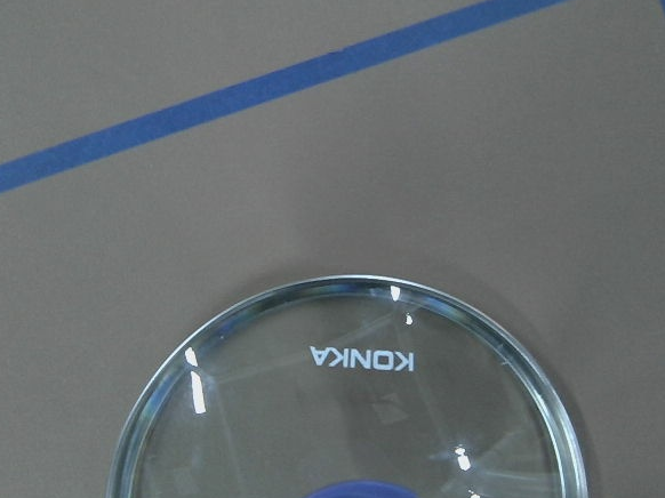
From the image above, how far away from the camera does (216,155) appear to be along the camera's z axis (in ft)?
0.67

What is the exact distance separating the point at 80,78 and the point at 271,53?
0.07 metres

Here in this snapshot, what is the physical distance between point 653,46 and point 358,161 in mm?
126

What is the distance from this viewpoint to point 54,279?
0.660 ft

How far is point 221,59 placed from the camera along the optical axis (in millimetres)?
204

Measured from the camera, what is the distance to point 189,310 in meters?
0.20

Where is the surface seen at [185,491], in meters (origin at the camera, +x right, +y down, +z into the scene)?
(-0.056, 0.092, 0.200)

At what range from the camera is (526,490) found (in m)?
0.20

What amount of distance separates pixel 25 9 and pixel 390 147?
0.15 m

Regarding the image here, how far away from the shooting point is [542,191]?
207mm

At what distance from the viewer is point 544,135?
0.681 ft

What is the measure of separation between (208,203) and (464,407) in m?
0.13

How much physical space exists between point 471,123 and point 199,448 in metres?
0.16

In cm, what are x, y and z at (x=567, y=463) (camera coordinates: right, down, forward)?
(9.1, 8.3, 20.4)

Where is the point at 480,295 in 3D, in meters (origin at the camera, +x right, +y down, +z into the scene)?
(0.058, 0.018, 0.206)

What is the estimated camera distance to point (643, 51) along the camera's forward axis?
0.687ft

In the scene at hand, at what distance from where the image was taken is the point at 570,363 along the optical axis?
0.21m

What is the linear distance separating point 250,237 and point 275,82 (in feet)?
0.20
